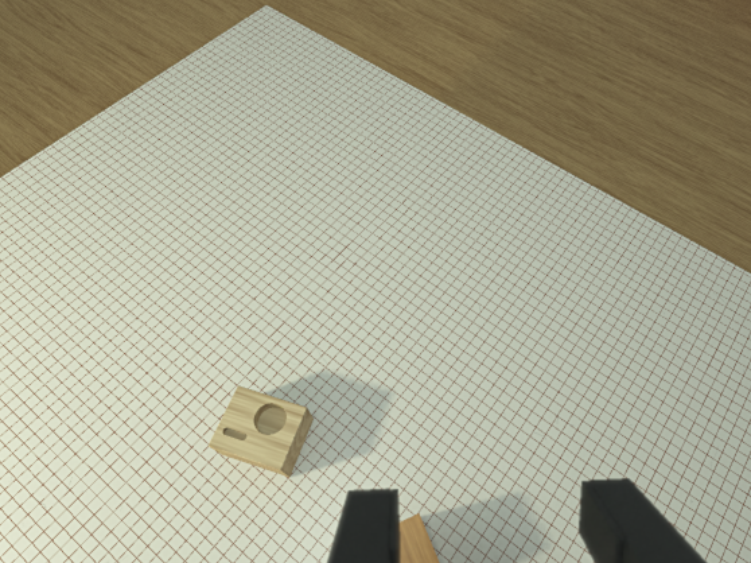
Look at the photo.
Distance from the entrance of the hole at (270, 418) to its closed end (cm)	1.4
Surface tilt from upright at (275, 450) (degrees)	90
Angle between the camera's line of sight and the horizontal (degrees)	60
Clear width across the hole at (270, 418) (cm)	2.8
